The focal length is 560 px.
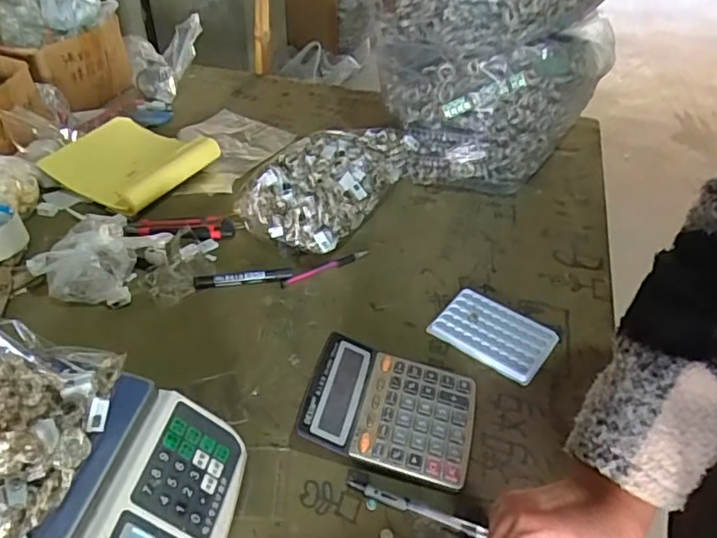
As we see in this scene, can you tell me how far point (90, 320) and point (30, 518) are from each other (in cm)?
33.9

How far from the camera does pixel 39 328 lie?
660 millimetres

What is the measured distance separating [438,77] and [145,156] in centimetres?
49.9

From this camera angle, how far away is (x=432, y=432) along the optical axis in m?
0.565

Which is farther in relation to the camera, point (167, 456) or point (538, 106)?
point (538, 106)

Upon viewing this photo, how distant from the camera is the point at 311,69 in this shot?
2.594 meters

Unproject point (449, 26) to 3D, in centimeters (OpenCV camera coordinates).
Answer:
(12.6, -34.1, 80.1)

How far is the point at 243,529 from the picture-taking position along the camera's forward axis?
50.1 centimetres

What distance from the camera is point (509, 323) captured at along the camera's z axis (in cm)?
69.0

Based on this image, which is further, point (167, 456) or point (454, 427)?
point (454, 427)

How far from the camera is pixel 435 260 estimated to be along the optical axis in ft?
2.558

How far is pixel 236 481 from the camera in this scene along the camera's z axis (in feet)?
1.655

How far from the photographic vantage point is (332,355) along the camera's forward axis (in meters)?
0.605

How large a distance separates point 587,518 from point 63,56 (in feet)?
3.359

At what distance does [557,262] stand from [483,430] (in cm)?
29.7

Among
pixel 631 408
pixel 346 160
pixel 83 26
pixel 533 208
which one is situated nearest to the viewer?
pixel 631 408

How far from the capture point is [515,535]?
1.082ft

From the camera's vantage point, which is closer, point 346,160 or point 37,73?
point 346,160

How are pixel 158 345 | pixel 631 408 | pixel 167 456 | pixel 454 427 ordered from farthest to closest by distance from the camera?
pixel 158 345 > pixel 454 427 > pixel 167 456 > pixel 631 408

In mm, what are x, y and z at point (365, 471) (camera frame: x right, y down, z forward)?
(6, 194, 543)

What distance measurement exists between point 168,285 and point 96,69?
0.539 meters

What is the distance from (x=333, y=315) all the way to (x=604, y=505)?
16.16 inches

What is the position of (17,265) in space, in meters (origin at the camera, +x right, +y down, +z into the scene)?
(-0.453, -0.004, 0.719)
